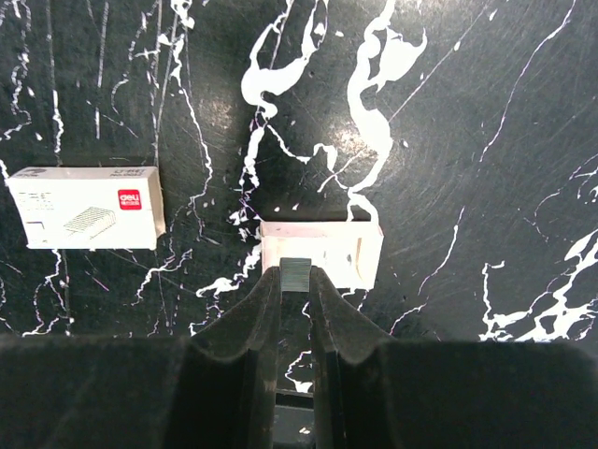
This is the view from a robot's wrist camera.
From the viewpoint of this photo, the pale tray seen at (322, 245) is 16 cm away.
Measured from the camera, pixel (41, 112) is 14 cm away.
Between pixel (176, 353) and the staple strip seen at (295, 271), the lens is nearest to pixel (176, 353).
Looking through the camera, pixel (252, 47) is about 13 cm away.
